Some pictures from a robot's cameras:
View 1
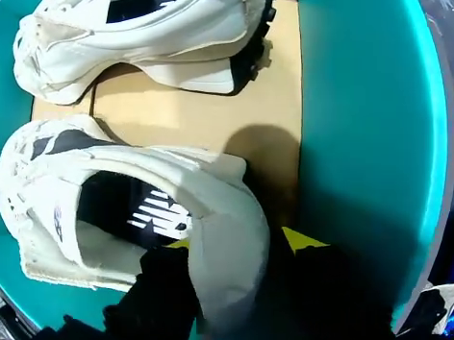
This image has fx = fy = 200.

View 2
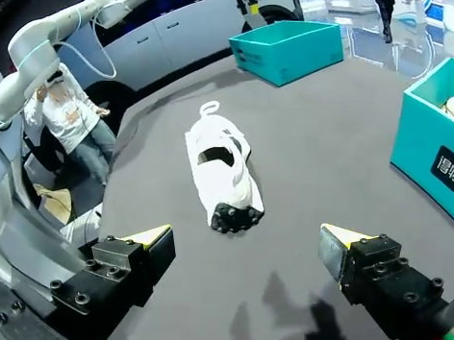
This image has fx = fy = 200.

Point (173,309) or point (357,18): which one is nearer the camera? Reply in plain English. That would be point (173,309).
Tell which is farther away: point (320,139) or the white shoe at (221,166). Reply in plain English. I'd go with point (320,139).
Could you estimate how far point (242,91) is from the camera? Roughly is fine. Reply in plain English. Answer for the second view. Roughly 64 cm from the viewpoint.
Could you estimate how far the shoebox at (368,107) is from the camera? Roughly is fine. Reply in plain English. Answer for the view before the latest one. It's 7 cm away.
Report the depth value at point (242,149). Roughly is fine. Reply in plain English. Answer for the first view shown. It's about 17 cm away.
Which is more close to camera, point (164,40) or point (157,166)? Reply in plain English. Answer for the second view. Point (157,166) sits closer.
